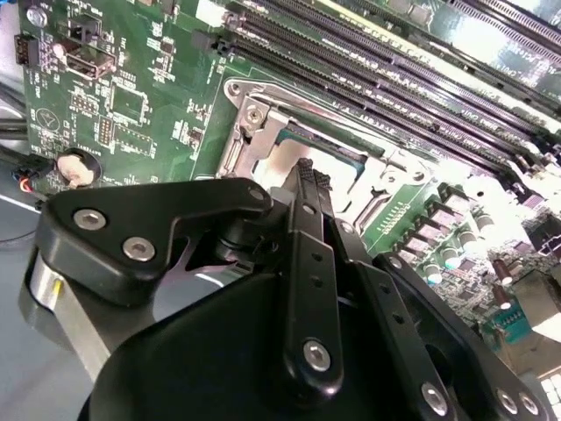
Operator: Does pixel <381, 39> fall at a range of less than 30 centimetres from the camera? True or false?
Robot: True
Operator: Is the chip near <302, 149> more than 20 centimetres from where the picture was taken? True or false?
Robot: False
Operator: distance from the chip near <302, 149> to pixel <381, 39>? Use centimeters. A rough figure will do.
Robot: 5 centimetres
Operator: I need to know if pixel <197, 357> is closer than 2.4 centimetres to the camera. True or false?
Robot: False
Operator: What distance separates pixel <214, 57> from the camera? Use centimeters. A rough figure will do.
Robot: 15 centimetres
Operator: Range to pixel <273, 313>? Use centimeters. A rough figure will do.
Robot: 8 centimetres
